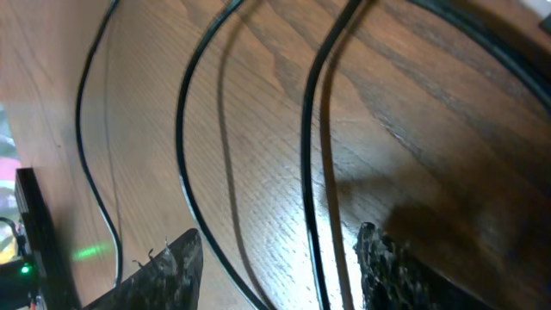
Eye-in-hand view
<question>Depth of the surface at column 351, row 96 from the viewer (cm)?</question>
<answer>10.6 centimetres.</answer>
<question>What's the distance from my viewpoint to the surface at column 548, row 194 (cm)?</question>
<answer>7.3 centimetres.</answer>
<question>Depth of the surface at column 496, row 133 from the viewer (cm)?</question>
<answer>7.9 centimetres.</answer>
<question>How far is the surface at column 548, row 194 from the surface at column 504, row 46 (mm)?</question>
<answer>41 millimetres.</answer>
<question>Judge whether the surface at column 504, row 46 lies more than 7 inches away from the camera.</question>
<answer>No.</answer>
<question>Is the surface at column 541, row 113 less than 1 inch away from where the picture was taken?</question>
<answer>No.</answer>
